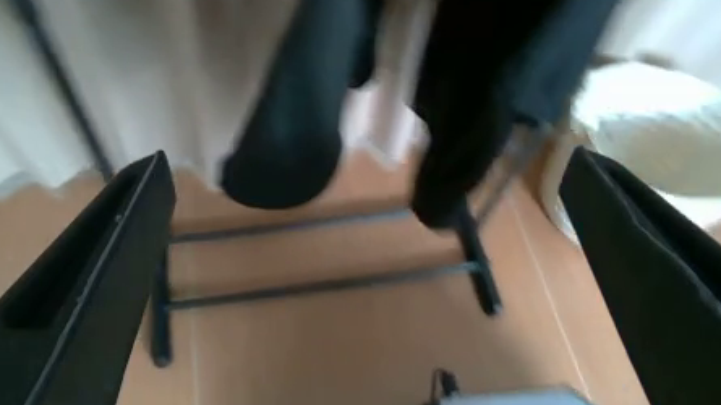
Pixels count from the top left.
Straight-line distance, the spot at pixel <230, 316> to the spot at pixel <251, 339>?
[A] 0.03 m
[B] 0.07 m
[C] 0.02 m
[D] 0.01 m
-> B
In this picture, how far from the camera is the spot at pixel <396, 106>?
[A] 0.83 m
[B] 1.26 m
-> B
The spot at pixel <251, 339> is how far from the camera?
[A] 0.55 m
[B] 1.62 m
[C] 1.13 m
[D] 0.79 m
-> C
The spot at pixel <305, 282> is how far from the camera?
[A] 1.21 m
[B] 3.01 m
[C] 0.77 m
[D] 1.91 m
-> A
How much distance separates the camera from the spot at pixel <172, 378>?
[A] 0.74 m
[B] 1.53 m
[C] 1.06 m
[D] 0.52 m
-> C
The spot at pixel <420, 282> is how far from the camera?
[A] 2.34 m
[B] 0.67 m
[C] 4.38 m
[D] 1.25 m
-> D
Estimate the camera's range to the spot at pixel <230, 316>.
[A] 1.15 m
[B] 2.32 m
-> A
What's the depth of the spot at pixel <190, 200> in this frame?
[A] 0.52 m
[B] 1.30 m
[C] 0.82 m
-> B
